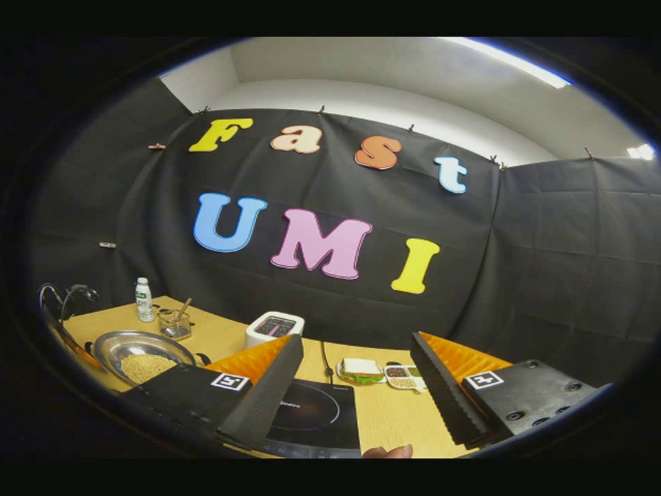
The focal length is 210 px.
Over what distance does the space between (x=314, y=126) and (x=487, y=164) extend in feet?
3.142

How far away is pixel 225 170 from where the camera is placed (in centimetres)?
83.5

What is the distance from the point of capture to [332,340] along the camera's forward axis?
82.8 centimetres

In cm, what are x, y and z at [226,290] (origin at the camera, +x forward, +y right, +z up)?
(86.0, -49.0, -20.9)

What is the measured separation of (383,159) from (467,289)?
79.2 cm

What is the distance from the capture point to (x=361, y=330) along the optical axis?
82.9 centimetres

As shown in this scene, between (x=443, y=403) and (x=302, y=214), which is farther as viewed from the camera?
(x=302, y=214)

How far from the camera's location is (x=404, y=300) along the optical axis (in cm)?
82.2

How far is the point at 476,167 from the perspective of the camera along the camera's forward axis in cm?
81.2

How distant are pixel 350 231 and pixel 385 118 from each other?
0.740m

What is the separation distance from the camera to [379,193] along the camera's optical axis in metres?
0.831

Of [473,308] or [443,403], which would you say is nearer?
[443,403]

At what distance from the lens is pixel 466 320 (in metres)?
0.774

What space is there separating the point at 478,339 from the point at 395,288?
1.716 ft

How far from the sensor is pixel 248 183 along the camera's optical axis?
85.7 cm

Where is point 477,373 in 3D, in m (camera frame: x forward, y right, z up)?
(0.061, 0.068, -0.067)

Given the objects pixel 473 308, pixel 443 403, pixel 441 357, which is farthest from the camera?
pixel 473 308

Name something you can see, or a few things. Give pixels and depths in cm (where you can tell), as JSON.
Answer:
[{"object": "bottle", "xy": [143, 300]}, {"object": "appliance", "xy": [274, 328], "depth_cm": 53.2}, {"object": "food plate", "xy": [362, 370]}, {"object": "cooktop", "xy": [320, 412], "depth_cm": 30.4}, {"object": "pot", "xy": [138, 346]}]
